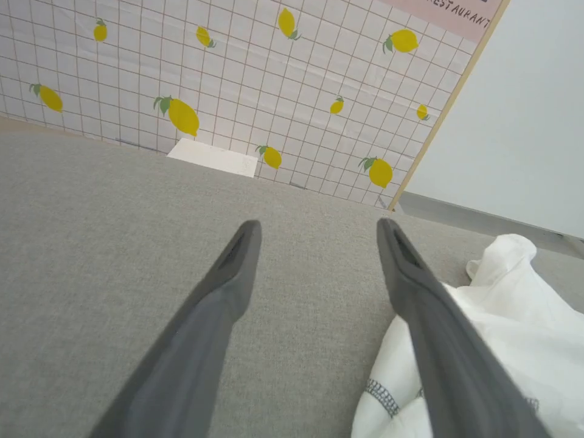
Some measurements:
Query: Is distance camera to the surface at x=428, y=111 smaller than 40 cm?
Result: No.
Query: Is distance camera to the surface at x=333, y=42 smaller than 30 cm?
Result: No.
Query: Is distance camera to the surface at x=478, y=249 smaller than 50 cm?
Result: Yes.
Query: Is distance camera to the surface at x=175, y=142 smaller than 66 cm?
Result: No.
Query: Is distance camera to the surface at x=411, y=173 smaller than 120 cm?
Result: Yes.
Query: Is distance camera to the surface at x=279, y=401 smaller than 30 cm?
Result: Yes.
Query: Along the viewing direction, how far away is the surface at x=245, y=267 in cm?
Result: Around 9.1 cm.
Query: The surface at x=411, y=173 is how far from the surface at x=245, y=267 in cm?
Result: Around 90.5 cm.
